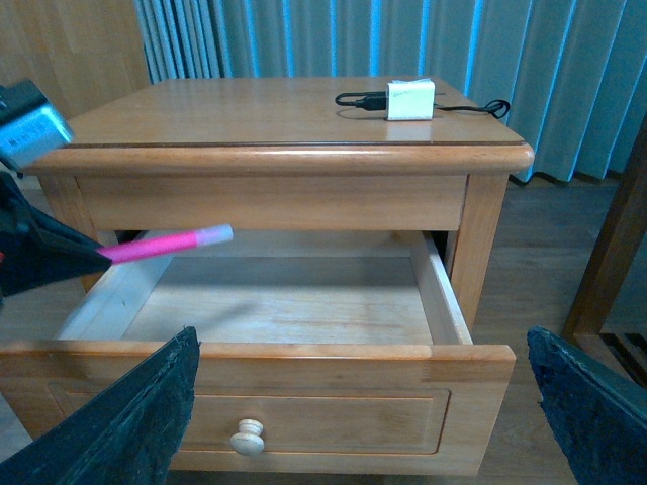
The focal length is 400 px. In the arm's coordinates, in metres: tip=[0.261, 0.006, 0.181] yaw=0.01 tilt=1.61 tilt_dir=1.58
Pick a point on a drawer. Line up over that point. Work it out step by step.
Drawer: pixel (304, 302)
Spot straight below the gripper: below the picture
Error right in the picture ≈ -0.039 m
Error up in the picture ≈ 0.311 m
Picture right, in the arm's axes = (cos(yaw), sin(yaw)) = (cos(0.01), sin(0.01)) = (1.000, 0.010)
Picture up, in the arm's axes = (-sin(yaw), cos(yaw)) = (-0.010, 1.000)
Move = error right * picture right + error up * picture up = -0.039 * (1.000, 0.010) + 0.311 * (-0.010, 1.000) = (-0.042, 0.311) m
New position = tip + move = (0.261, 0.006) + (-0.042, 0.311) = (0.219, 0.317) m
Length of the move = sqrt((-0.042)^2 + 0.311^2) = 0.314 m
Lined up already (within 0.02 m)? 0.314 >= 0.02, so no
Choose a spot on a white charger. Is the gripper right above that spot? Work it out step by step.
White charger: pixel (410, 98)
Spot straight below the gripper: below the picture
Error right in the picture ≈ 0.081 m
Error up in the picture ≈ 0.362 m
Picture right, in the arm's axes = (cos(yaw), sin(yaw)) = (cos(0.01), sin(0.01)) = (1.000, 0.010)
Picture up, in the arm's axes = (-sin(yaw), cos(yaw)) = (-0.010, 1.000)
Move = error right * picture right + error up * picture up = 0.081 * (1.000, 0.010) + 0.362 * (-0.010, 1.000) = (0.077, 0.363) m
New position = tip + move = (0.261, 0.006) + (0.077, 0.363) = (0.338, 0.369) m
Length of the move = sqrt(0.077^2 + 0.363^2) = 0.371 m
Lined up (within 0.02 m)? 0.371 >= 0.02, so no
